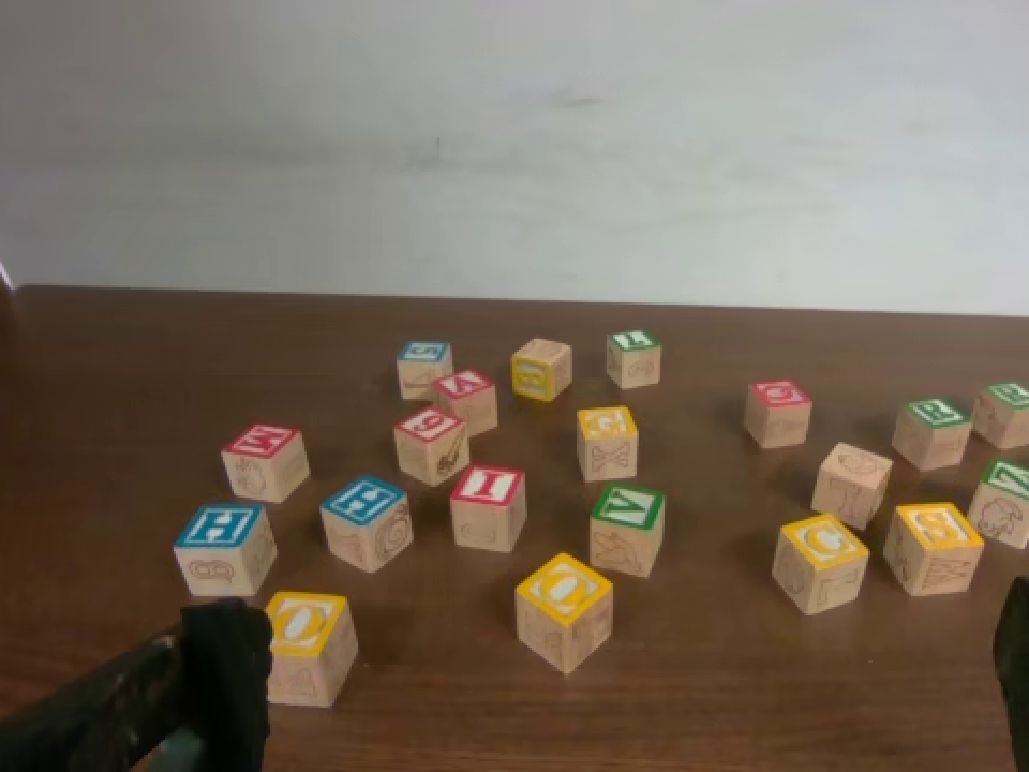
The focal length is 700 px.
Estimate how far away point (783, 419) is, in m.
0.433
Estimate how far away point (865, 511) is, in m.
0.369
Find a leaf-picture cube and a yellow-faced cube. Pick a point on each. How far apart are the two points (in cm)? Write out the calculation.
Leaf-picture cube: at (228, 547), depth ≈ 30.8 cm
Yellow-faced cube: at (933, 550), depth ≈ 32.0 cm
Difference in the image plane ≈ 31.9 cm
Depth difference = 32.0 - 30.8 = 1.2 cm
Total distance = sqrt(difference in the image plane^2 + depth difference^2) = sqrt(31.9^2 + 1.2^2) = 31.9 cm
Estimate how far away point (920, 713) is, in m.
0.277
